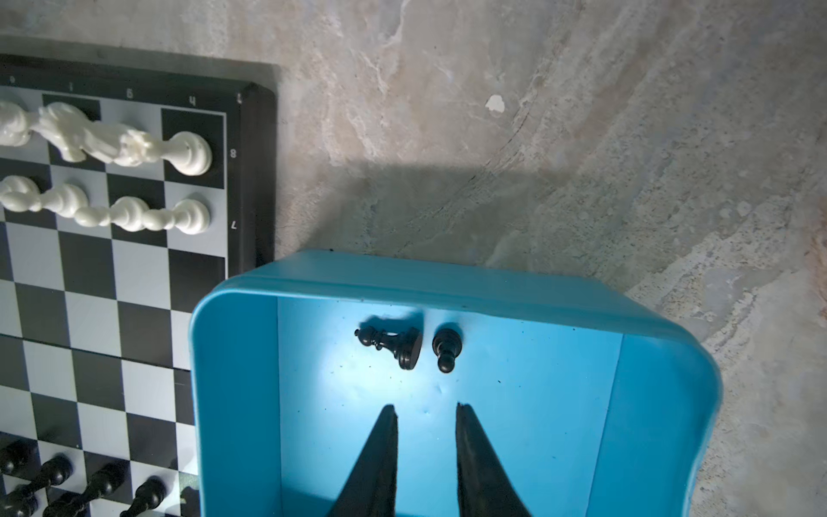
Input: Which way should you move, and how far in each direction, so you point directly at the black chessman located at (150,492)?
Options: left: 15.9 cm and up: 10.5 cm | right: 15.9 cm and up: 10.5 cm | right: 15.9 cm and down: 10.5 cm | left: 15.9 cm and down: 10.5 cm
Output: left: 15.9 cm and down: 10.5 cm
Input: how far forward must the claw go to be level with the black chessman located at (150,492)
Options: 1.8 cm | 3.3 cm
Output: 3.3 cm
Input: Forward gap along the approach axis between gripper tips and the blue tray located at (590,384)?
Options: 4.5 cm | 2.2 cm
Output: 4.5 cm
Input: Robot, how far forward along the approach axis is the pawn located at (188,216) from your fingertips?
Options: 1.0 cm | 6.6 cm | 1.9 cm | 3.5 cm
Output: 6.6 cm
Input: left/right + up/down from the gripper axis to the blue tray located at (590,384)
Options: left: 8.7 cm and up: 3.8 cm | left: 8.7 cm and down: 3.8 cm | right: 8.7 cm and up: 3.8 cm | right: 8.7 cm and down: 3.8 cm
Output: right: 8.7 cm and down: 3.8 cm
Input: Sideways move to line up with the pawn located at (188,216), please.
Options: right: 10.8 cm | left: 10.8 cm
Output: left: 10.8 cm
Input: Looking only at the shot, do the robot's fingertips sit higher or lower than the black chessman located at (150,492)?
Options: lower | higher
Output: higher
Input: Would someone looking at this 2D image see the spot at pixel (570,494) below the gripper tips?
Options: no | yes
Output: yes
